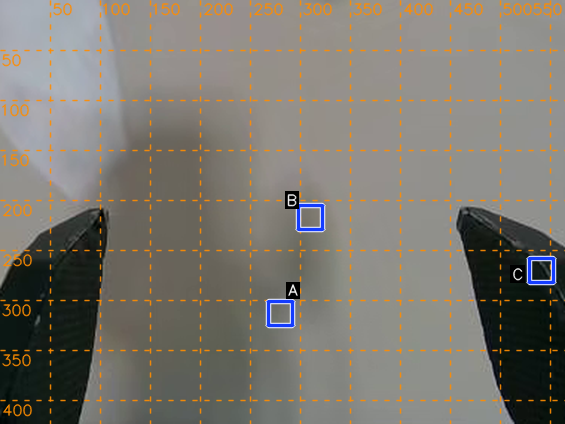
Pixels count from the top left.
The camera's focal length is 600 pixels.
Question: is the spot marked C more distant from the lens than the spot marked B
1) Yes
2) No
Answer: 2

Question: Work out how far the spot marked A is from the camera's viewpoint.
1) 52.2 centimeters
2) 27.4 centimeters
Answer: 2

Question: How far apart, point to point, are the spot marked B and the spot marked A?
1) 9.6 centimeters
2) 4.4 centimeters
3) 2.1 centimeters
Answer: 2

